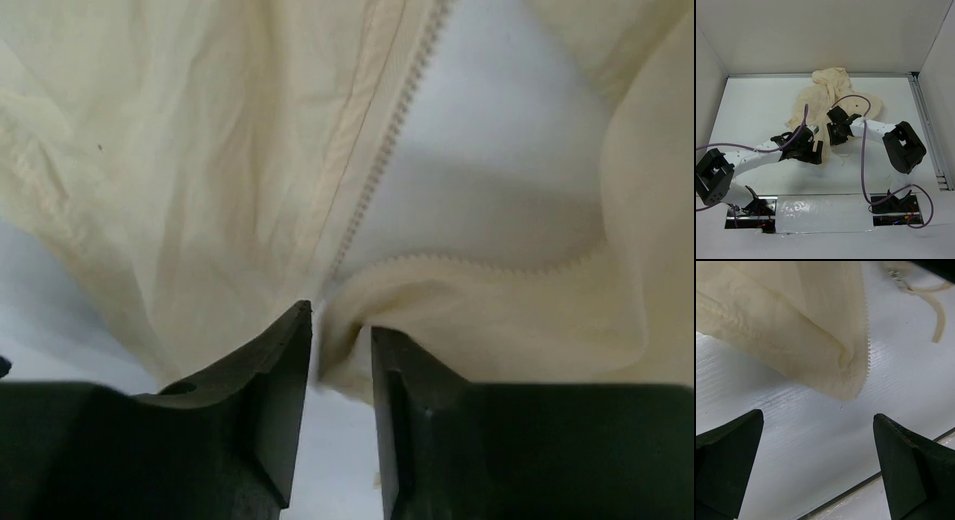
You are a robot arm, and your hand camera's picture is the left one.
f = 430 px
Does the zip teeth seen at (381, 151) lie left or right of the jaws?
right
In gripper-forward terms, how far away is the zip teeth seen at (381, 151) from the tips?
approximately 3.2 cm
